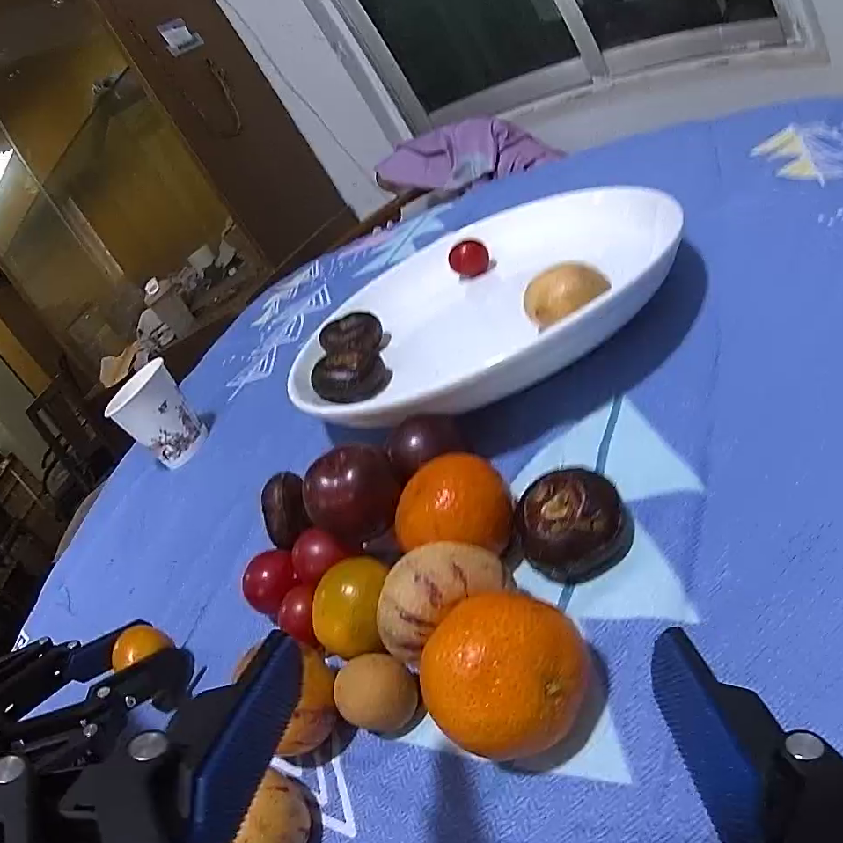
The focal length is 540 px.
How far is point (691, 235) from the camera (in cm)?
30.6
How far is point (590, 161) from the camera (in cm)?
47.2
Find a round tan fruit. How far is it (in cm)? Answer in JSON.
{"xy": [439, 575], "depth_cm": 15.5}
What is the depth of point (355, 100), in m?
1.164
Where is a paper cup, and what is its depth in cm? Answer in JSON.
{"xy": [150, 407], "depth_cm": 39.6}
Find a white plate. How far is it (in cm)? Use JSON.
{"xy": [464, 344], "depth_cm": 31.3}
